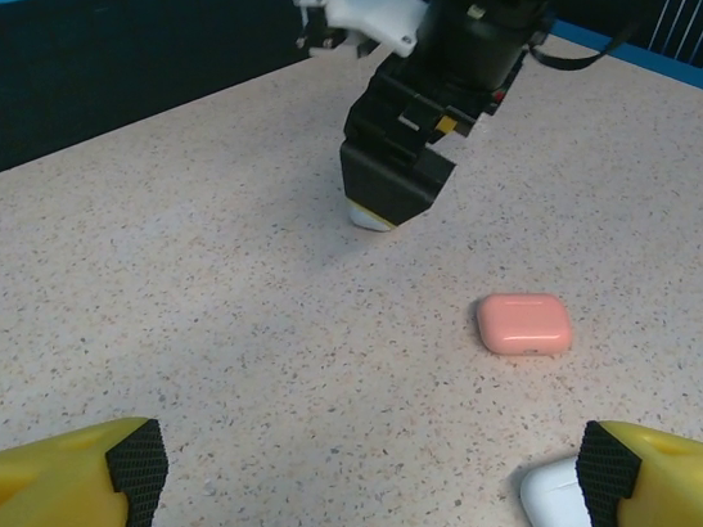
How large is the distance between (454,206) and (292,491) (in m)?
0.268

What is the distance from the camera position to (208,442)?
0.988 ft

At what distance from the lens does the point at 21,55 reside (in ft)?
1.553

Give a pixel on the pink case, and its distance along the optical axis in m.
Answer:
(525,324), 0.322 m

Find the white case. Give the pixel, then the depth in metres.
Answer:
[554,508], 0.246 metres

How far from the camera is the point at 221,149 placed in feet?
1.704

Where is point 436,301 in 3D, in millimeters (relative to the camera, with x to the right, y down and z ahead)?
(62, 28, 367)

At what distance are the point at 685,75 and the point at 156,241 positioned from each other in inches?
25.53

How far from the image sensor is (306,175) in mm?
480

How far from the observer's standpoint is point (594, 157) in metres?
0.478

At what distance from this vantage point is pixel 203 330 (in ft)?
1.176

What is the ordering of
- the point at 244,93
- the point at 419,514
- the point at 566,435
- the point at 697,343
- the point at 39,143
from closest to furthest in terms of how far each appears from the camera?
1. the point at 419,514
2. the point at 566,435
3. the point at 697,343
4. the point at 39,143
5. the point at 244,93

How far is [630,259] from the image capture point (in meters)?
0.384

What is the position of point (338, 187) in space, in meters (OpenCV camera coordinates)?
(-0.012, -0.071, 0.465)

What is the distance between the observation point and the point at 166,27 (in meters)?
0.535

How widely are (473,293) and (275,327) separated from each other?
0.481 feet

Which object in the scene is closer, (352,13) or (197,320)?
(352,13)

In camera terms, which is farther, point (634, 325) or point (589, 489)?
point (634, 325)

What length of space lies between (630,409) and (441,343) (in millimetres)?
121
